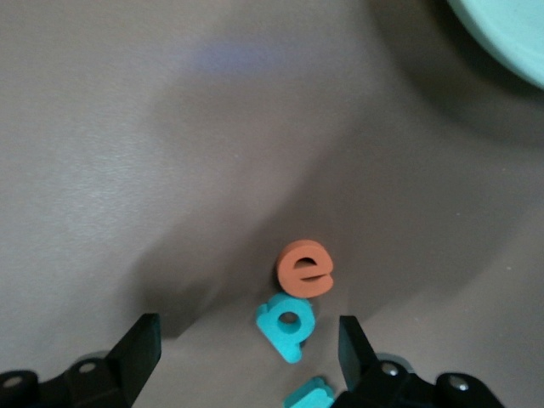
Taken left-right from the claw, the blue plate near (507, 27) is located 10.3 cm right.
